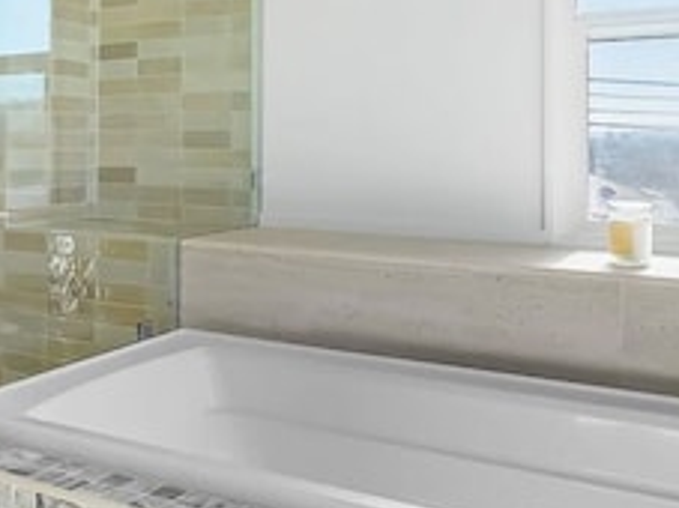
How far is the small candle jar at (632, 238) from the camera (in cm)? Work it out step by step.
Endpoints: (629, 200), (629, 268)
Actual size: about 15.9 cm
Size in pixels = 268 - 200 = 68 px
Focal length: about 910 px
Depth = focal length * actual size / size in pixels = 910 * 15.9 / 68 = 212.8 cm
